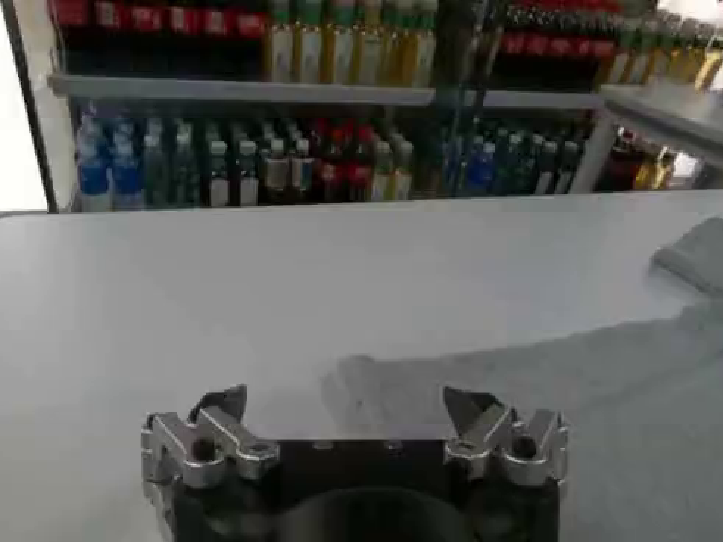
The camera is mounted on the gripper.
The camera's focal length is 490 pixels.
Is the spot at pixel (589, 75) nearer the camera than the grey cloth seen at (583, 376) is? no
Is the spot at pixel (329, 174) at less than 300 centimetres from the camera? yes
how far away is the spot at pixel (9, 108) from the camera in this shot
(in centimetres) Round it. Its depth is about 147 centimetres.
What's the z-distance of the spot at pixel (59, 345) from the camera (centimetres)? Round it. Its depth is about 27 centimetres.
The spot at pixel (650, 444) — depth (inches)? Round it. Roughly 11 inches.
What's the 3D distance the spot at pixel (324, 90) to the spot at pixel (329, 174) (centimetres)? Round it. The distance is about 21 centimetres.
